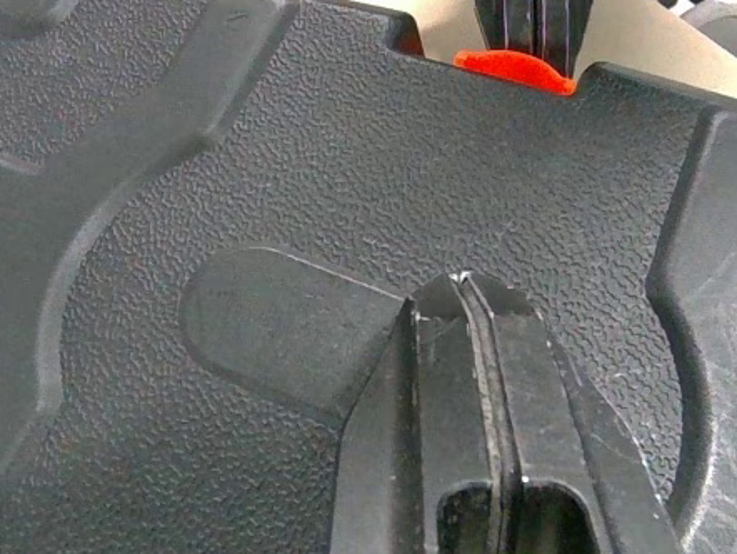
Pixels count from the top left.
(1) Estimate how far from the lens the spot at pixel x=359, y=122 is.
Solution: 0.120 meters
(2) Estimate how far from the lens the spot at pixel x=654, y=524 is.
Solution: 0.058 meters
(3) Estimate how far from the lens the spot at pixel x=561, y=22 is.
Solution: 0.156 meters
